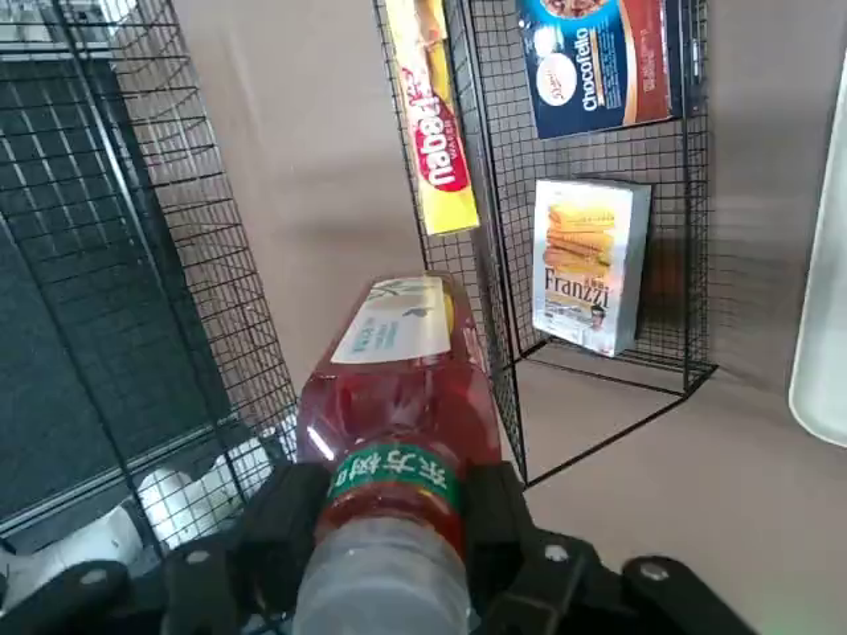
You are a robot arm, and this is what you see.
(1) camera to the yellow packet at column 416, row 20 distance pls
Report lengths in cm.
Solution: The depth is 30.5 centimetres.
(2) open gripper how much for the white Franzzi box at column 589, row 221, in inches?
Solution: I'd put it at 4.0 inches.
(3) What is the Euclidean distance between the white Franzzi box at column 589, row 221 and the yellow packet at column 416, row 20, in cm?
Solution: That's roughly 23.1 centimetres.
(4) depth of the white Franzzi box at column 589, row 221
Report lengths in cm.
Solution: Somewhere near 45.4 centimetres.
